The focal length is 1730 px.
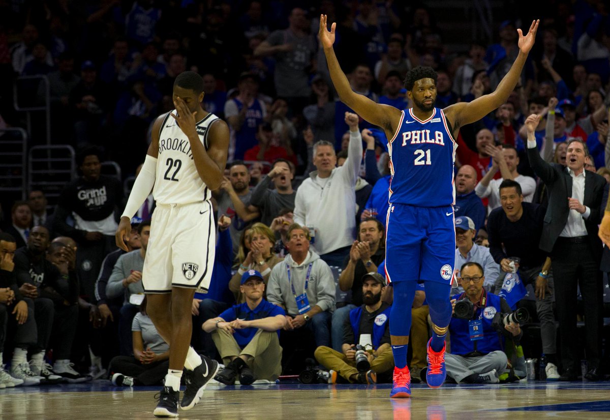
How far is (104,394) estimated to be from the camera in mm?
16000

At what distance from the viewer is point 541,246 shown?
18734mm

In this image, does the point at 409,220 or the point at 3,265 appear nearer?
the point at 409,220

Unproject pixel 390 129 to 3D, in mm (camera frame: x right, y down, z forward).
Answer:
(681, -644, 13828)

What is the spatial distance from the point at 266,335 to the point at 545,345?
3095 millimetres

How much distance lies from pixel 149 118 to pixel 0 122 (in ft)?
8.34

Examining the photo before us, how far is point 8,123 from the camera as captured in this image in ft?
101

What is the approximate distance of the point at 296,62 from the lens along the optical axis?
29.7 meters

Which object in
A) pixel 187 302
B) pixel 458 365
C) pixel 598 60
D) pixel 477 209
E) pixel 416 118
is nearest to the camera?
pixel 187 302

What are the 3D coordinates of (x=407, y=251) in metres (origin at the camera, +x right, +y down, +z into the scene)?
(0.80, 0.33, 13.43)

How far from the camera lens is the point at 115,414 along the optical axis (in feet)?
38.1

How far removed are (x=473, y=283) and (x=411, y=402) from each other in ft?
19.8

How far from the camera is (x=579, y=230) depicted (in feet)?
61.1

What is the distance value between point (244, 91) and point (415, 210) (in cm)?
1411

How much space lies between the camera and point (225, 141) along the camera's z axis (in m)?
12.1

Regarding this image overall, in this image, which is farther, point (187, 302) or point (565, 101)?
point (565, 101)

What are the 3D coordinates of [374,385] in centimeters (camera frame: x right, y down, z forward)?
(70, 178, 1748)

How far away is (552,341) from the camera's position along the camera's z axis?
18891 millimetres

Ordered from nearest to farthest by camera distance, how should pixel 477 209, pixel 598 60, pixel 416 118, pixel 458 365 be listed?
pixel 416 118 → pixel 458 365 → pixel 477 209 → pixel 598 60

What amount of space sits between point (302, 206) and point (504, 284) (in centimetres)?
342

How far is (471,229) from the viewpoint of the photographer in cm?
1994

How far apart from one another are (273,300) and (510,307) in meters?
3.07

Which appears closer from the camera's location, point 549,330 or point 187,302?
point 187,302
